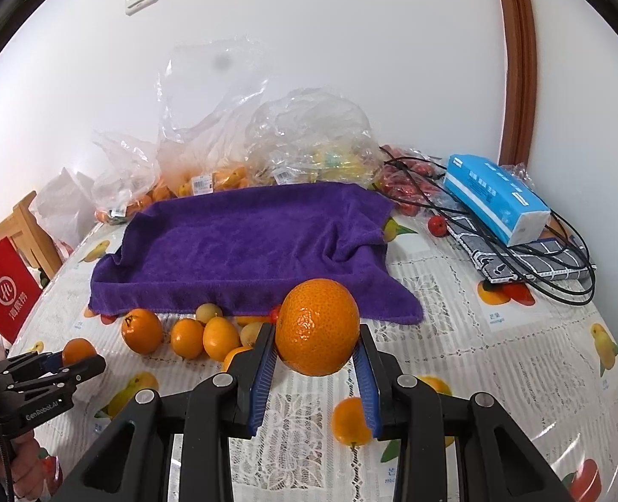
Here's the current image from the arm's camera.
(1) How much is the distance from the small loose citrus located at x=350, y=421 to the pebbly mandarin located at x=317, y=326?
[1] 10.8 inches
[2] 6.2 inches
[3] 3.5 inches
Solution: 3
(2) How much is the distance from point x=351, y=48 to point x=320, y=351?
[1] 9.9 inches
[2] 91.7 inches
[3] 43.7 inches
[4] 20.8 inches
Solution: 4
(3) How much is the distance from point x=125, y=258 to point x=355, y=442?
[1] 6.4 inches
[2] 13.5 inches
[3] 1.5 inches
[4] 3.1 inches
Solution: 2
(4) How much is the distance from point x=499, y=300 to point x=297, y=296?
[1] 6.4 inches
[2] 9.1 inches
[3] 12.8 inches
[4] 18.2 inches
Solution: 2
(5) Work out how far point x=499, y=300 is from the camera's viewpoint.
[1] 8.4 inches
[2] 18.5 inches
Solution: 1
